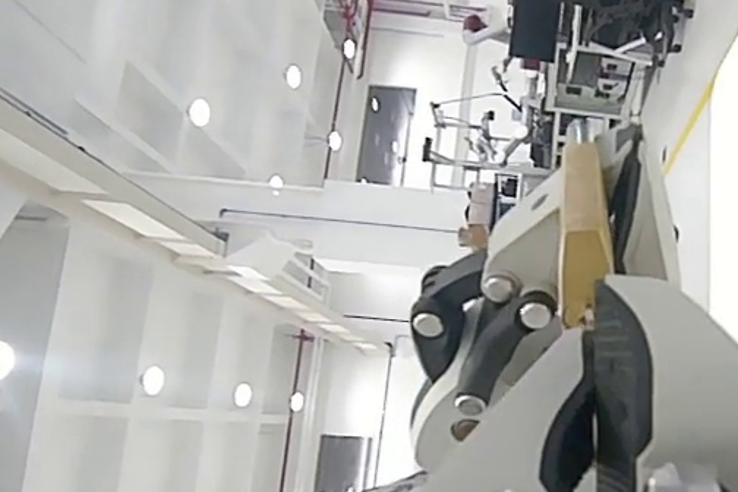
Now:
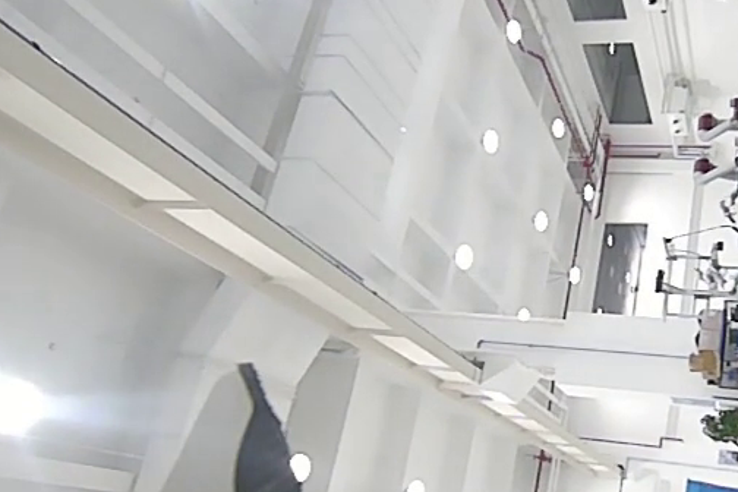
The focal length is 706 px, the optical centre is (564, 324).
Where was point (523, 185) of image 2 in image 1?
[271, 32]
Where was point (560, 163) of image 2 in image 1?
[315, 11]
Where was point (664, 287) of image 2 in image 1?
[431, 157]
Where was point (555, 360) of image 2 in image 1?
[313, 233]
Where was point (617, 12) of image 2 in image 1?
out of view
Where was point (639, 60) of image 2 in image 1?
out of view
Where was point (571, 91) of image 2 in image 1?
out of view
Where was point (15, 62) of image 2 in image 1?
out of view
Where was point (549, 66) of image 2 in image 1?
out of view
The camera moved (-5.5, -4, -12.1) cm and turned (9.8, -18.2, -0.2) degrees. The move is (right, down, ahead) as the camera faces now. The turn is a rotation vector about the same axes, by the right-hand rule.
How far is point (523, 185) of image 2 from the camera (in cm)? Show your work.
Match in image 1: (271, 32)
Lens distortion: small
Corrected for the turn = (271, 32) rotated by (-9.8, 18.2, 0.2) degrees = (520, 181)
Disparity in y = 181 - 185 = -4 px, too small to triangulate
Depth by eye ≈ 658.7 cm
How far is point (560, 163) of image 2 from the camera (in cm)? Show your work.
Match in image 1: (315, 11)
Lens distortion: small
Corrected for the turn = (315, 11) rotated by (-9.8, 18.2, 0.2) degrees = (557, 160)
Disparity in x = 557 - 560 = -3 px, too small to triangulate
Depth by eye ≈ 691.4 cm
